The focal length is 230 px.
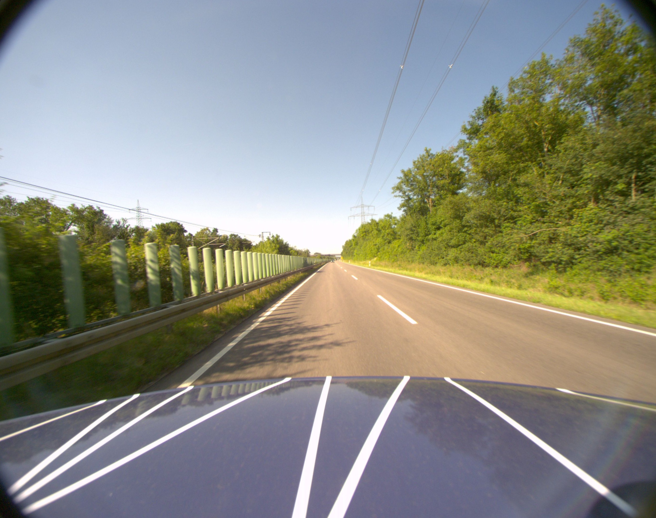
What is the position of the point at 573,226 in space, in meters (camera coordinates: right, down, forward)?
(10.30, -1.49, 9.70)

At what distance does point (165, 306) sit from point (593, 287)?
1461 cm

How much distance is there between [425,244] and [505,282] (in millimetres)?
15290

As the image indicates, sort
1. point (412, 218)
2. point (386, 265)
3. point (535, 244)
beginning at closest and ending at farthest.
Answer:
point (535, 244) < point (412, 218) < point (386, 265)

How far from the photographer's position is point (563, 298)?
8.01 meters

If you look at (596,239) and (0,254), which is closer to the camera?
(0,254)

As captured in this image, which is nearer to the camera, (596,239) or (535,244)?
(596,239)

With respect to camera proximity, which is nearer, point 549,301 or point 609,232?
point 549,301

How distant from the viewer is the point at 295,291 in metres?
12.3

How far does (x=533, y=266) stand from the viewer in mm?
11621

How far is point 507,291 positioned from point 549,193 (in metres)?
4.72

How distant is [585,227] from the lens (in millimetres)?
9056

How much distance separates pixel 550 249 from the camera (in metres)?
10.6

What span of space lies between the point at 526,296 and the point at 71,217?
4991cm

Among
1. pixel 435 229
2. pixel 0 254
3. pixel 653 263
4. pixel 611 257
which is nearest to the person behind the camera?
pixel 0 254

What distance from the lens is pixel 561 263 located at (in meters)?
9.44

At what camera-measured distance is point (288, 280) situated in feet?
57.7

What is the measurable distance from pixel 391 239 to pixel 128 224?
165 ft

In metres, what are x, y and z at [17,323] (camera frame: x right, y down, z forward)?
(-5.33, 1.06, 3.94)

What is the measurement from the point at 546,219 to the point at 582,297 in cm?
597

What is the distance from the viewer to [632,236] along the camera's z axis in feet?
24.8

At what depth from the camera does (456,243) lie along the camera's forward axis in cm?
1891

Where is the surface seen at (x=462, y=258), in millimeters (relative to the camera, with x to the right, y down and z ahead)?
(10418, -260, 18042)
